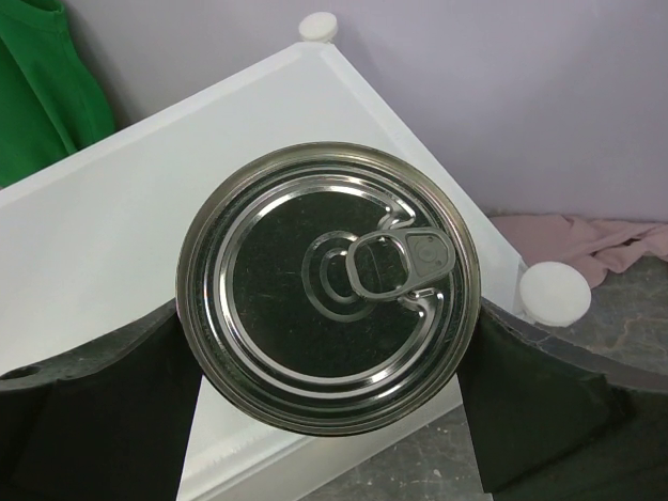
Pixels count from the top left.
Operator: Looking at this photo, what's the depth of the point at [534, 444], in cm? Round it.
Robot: 8 centimeters
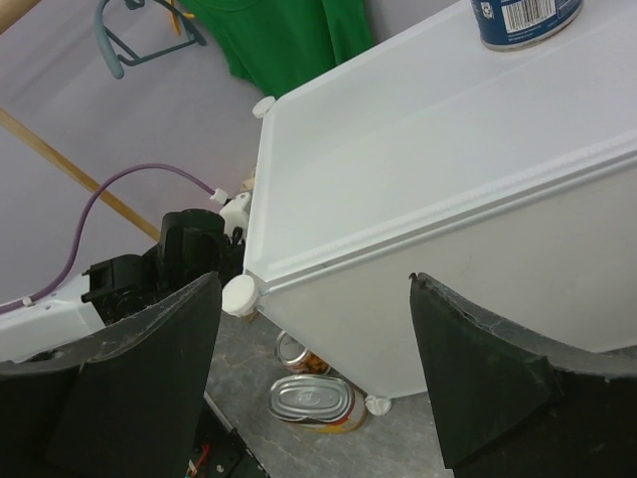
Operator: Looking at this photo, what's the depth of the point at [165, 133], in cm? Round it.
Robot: 78 centimeters
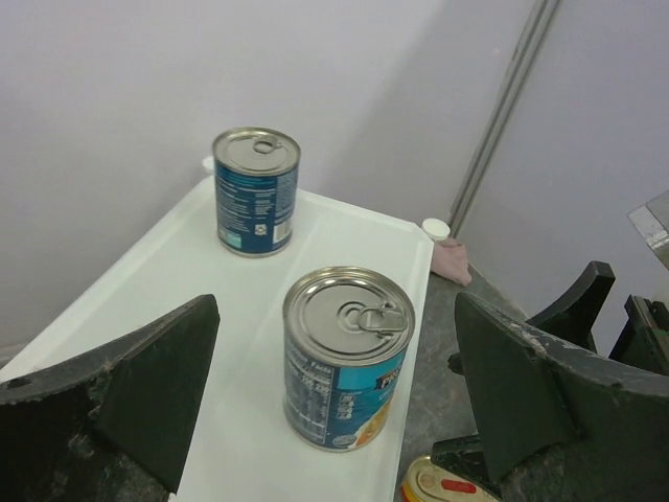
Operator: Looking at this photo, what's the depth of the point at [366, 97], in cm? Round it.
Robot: 65 centimeters
